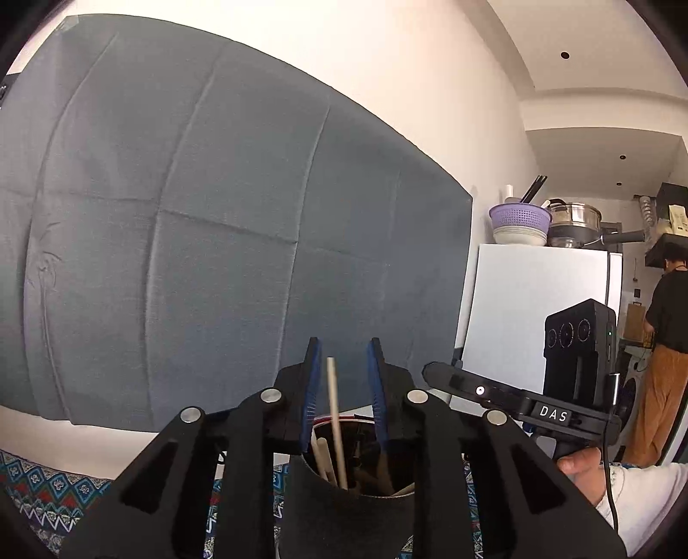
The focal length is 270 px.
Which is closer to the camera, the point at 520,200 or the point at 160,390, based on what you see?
the point at 160,390

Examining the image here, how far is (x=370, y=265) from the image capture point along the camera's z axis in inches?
19.42

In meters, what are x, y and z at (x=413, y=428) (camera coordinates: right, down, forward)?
(0.022, 0.047, 0.073)

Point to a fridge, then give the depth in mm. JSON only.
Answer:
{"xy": [537, 313], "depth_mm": 638}

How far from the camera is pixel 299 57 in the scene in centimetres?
34.4

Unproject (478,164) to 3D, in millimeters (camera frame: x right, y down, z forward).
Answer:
(492, -419, 804)

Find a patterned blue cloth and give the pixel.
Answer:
(38, 494)

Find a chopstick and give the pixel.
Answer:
[334, 413]

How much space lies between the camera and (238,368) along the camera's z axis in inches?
13.60

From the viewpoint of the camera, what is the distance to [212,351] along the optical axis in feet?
1.047

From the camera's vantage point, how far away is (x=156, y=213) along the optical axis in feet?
0.839

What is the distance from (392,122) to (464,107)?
0.485 metres

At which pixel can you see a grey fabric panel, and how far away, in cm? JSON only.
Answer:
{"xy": [214, 257], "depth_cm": 31.3}

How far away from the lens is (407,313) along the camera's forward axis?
58.3 cm

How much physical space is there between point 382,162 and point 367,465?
0.502m

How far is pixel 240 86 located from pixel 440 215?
548 mm

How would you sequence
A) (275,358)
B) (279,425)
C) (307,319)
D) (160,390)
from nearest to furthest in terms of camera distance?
(279,425) < (160,390) < (275,358) < (307,319)

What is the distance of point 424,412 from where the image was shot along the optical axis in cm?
7.4

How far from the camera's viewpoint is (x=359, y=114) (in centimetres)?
44.0

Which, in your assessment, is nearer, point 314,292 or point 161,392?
point 161,392

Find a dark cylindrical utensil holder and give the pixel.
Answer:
[344, 511]

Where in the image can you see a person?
[662, 361]

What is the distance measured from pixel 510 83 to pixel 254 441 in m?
2.361
